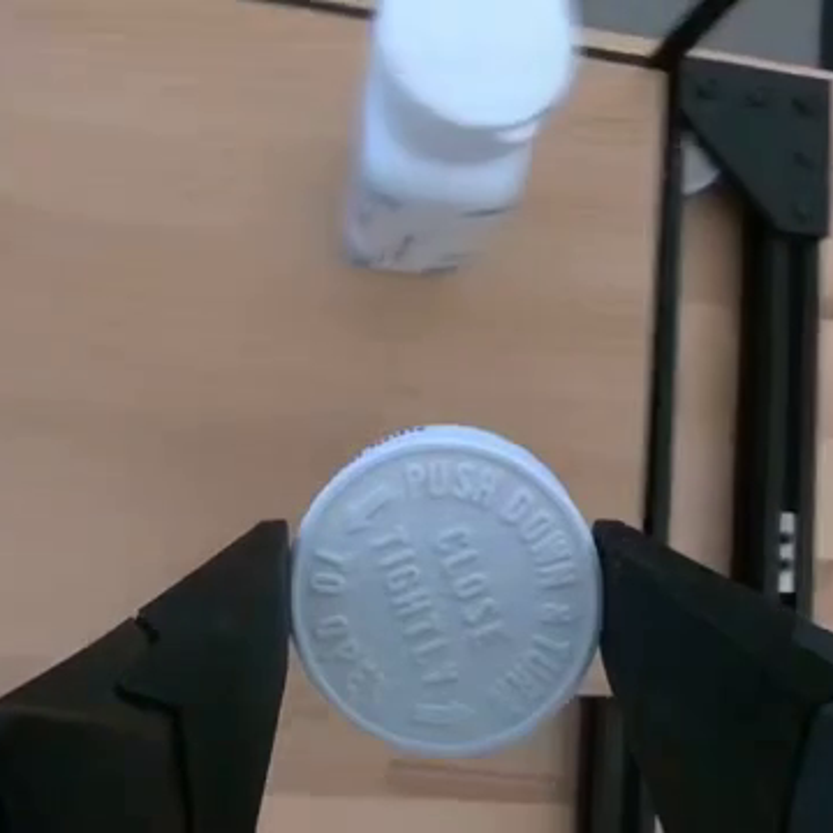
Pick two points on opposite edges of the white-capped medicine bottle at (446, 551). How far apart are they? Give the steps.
Actual span: about 4.6 cm
Edges: (446, 426), (446, 755)
Apparent span = 755 - 426 = 329 px
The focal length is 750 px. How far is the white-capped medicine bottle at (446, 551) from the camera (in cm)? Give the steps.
Depth = focal length * actual span / apparent span = 750 * 4.6 / 329 = 10.5 cm
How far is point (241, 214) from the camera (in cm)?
21.8
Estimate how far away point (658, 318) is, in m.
0.23
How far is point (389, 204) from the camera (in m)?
0.17
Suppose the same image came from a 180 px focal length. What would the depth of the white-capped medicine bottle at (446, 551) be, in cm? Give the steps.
Depth = focal length * actual span / apparent span = 180 * 4.6 / 329 = 2.5 cm
